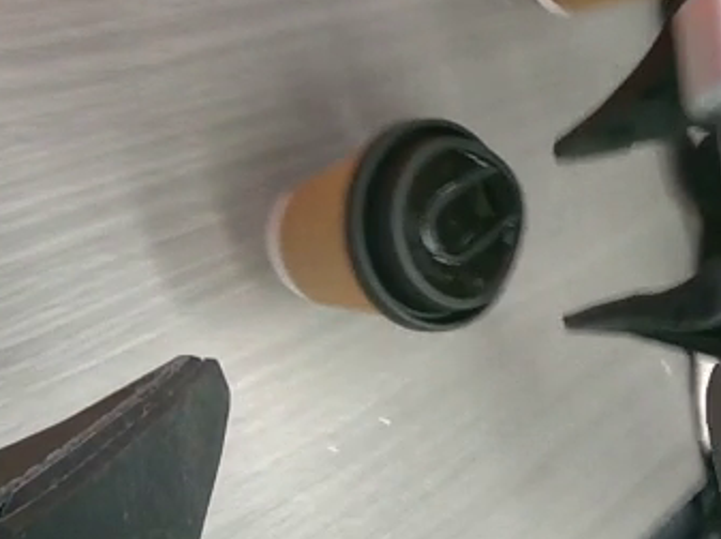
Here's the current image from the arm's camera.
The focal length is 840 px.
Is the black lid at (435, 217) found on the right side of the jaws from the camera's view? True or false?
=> false
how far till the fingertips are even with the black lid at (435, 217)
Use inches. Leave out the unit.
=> 6.0
